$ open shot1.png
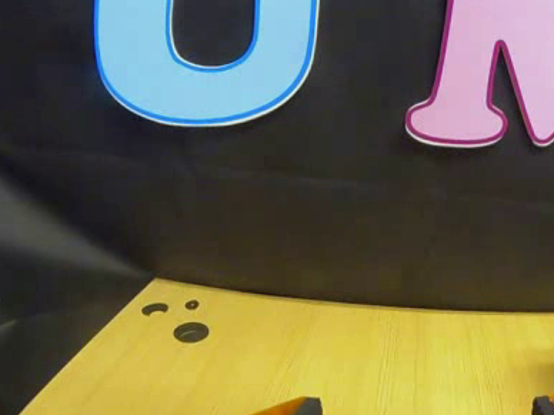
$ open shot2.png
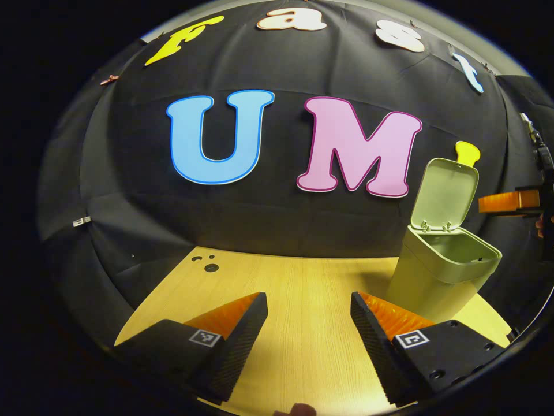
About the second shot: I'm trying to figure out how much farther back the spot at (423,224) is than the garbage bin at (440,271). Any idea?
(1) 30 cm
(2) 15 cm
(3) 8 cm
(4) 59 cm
(2) 15 cm
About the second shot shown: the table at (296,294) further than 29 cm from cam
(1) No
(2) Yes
(2) Yes
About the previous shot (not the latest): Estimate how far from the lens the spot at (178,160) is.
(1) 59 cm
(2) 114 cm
(1) 59 cm
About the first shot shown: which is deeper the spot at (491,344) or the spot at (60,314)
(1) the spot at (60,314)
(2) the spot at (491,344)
(1) the spot at (60,314)
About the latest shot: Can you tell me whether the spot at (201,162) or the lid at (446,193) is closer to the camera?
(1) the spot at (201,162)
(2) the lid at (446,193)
(2) the lid at (446,193)
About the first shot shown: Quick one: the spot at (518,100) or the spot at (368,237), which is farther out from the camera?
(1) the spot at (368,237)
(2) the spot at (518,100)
(1) the spot at (368,237)
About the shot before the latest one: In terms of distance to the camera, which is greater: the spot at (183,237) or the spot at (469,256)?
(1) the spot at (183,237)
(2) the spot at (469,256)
(1) the spot at (183,237)
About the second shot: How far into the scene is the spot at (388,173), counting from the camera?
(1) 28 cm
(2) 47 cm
(2) 47 cm
